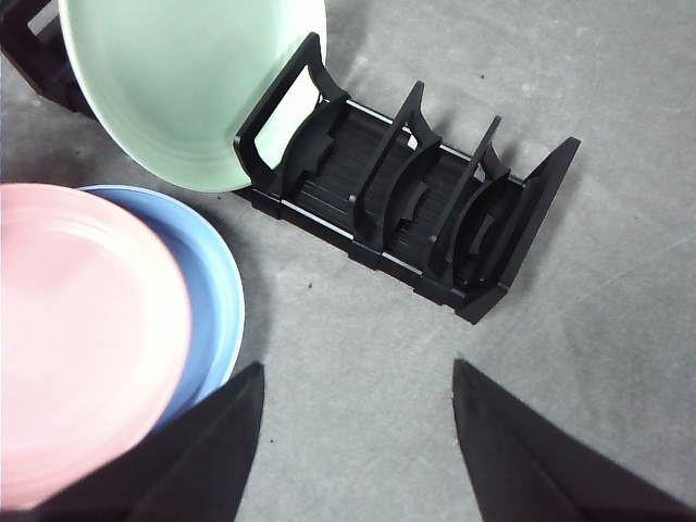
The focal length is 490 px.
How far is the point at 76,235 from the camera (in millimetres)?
331

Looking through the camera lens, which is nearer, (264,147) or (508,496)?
(508,496)

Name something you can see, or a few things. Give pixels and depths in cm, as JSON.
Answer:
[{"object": "table", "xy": [435, 347], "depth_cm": 34.5}, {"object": "pink plate", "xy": [77, 338], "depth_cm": 32.2}]

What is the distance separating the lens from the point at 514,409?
94 millimetres

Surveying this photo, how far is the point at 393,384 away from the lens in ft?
1.101

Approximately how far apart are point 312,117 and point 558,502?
0.299 meters

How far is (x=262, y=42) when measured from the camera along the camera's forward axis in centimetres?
35.6

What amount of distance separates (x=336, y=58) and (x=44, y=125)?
245mm

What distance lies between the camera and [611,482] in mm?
70

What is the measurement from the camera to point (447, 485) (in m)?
0.315

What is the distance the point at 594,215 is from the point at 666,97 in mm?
139

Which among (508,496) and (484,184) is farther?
(484,184)

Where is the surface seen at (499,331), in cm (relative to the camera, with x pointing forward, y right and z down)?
(35.0, 10.2, 5.1)

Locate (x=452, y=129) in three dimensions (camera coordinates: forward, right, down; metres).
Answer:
(0.407, 0.080, -0.107)

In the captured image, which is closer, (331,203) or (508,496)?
(508,496)

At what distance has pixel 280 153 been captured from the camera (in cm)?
35.4

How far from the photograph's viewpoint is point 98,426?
11.84 inches

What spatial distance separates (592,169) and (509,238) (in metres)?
0.142
